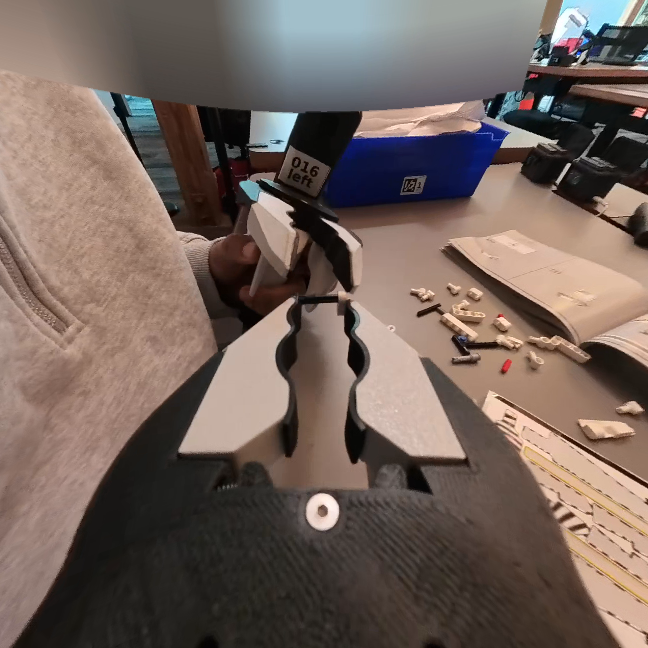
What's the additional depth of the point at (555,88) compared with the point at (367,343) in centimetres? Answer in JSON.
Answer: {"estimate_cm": 165.4}
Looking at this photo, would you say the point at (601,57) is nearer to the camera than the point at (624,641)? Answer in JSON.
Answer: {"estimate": false}
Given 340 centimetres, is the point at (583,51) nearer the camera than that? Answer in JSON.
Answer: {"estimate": true}
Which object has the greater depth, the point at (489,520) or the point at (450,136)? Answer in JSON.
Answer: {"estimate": "point at (450,136)"}
